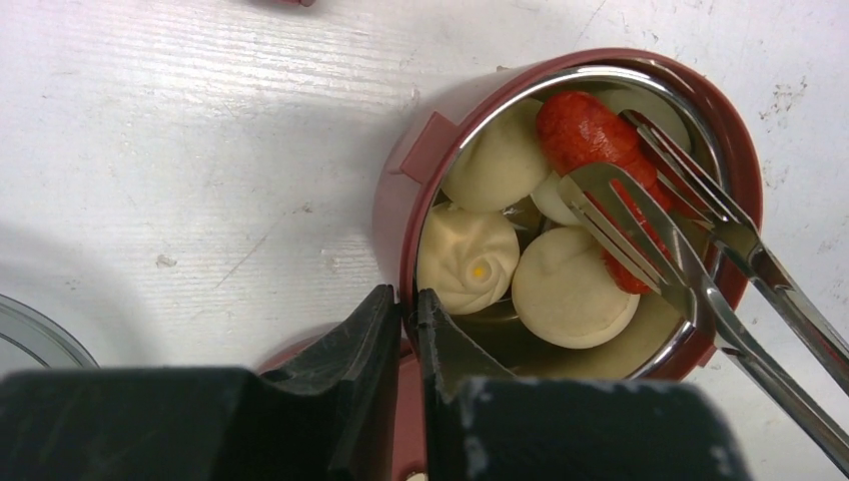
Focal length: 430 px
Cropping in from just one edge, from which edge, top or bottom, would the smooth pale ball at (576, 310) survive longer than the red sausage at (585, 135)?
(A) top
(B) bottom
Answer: (A) top
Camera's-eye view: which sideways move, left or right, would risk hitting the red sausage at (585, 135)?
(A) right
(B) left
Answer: (A) right
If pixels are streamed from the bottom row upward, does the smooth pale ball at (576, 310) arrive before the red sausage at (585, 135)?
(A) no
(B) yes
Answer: (B) yes
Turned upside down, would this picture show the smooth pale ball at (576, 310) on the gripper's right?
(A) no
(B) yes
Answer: (A) no
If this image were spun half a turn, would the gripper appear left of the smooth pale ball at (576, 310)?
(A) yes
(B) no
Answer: (B) no
